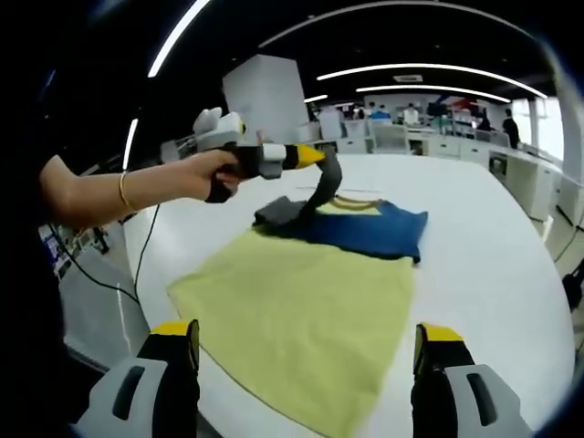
**Question:** What's the depth to point (172, 220) (metres)? Answer in JSON.
**Answer:** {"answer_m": 0.703}

**Question:** Which of point (413, 283) or point (292, 278) is the shorter distance from the camera? Answer in JSON.
**Answer:** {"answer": "point (413, 283)"}

**Question:** Estimate the real-world distance between point (172, 220) and point (413, 283). Use metres. Answer in JSON.
**Answer:** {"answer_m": 0.874}

**Question:** In terms of depth, which comes first from the camera: point (411, 373) or point (226, 342)? Answer in JSON.
**Answer:** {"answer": "point (411, 373)"}

**Question:** Say the depth of point (353, 289). Use metres. Answer in JSON.
**Answer:** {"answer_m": 0.231}

**Question:** What's the range from the camera to point (158, 224) (metres)? Answer in JSON.
**Answer:** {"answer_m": 0.718}

